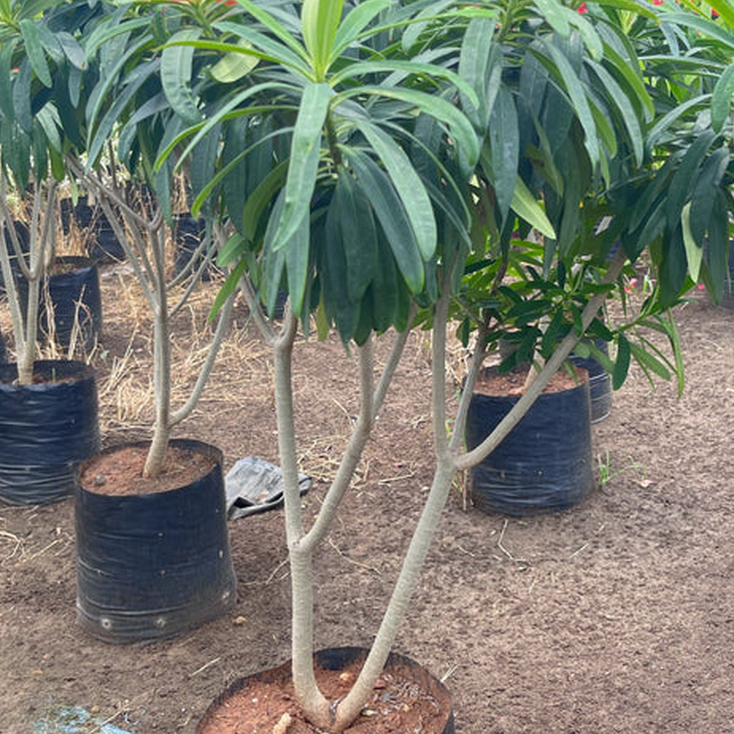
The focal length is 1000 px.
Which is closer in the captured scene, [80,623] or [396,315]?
[396,315]

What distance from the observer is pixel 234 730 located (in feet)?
5.72

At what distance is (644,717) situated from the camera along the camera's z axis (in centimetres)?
230

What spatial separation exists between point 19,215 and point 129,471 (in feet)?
15.9

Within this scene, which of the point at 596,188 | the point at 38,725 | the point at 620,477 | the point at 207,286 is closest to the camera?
the point at 596,188

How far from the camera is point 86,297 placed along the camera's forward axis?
5.24m

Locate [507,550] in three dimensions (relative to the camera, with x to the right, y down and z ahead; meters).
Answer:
(0.43, 0.56, 3.12)

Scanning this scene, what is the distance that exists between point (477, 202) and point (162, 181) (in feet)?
1.50

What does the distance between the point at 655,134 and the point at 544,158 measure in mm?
216

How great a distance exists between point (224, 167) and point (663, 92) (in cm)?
70

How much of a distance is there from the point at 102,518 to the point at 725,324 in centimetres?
378

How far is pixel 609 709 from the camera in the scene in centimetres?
233

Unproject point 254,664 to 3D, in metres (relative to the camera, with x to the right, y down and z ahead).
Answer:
(-0.28, 0.74, 2.53)

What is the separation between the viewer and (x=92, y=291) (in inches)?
208

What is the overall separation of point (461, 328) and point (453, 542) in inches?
54.3

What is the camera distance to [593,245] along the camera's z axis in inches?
64.3

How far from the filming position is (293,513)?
175cm

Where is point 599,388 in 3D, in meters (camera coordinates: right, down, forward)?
(0.93, 0.08, 4.07)

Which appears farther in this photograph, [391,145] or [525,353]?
[525,353]

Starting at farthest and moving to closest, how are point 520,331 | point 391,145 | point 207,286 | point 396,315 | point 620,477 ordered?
point 207,286
point 620,477
point 520,331
point 396,315
point 391,145

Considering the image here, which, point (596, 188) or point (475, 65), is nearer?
point (475, 65)

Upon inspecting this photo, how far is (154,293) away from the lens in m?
2.72

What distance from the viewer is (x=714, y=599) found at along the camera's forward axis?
279 cm
